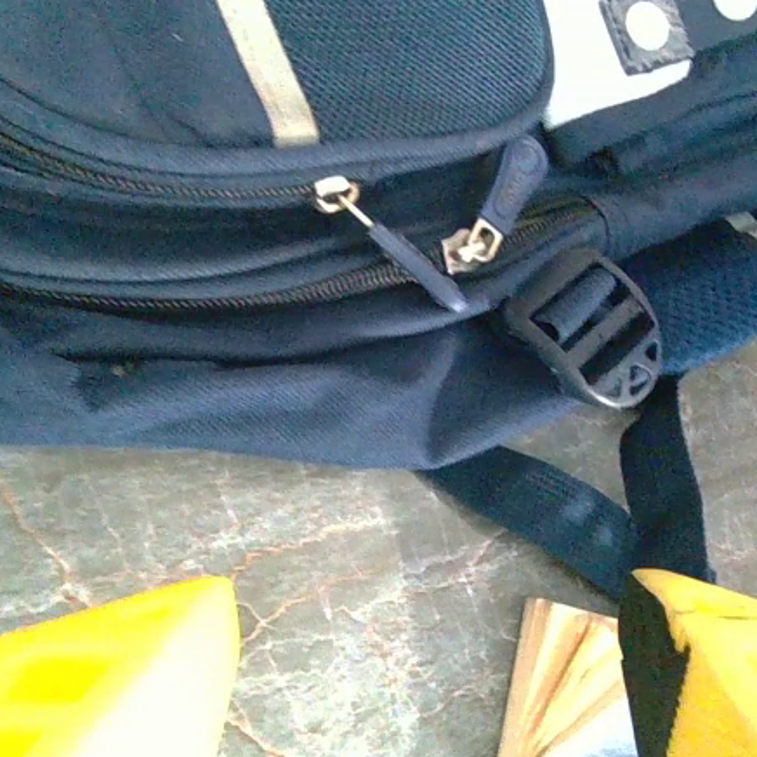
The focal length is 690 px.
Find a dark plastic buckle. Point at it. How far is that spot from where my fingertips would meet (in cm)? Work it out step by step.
Where the fingertips would meet: at (425, 608), depth ≈ 9.4 cm
Dark plastic buckle: at (582, 311), depth ≈ 16.9 cm
Forward = object depth − fingertip depth = 16.9 − 9.4 = 7.5 cm
Right of the fingertips ≈ 4.0 cm
Down from the fingertips ≈ -4.6 cm
Straight-line distance = √(forward² + right² + down²) = √(7.5² + 4.0² + (-4.6)²) = 9.7 cm
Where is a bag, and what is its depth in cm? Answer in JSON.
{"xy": [153, 98], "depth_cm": 11.9}
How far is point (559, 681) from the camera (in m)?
0.19
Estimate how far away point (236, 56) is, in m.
0.12
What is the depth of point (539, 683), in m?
0.19
